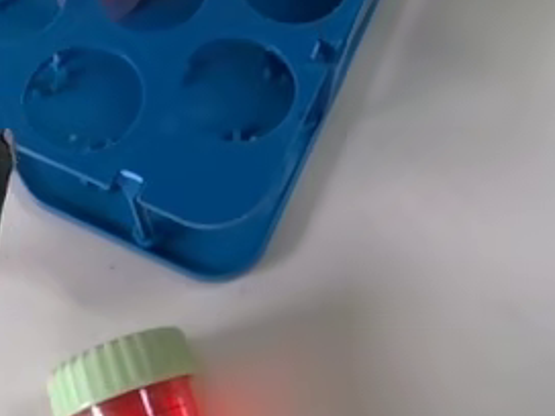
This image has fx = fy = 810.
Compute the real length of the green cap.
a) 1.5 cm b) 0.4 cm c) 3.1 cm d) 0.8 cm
c
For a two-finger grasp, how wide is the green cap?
1.1 cm
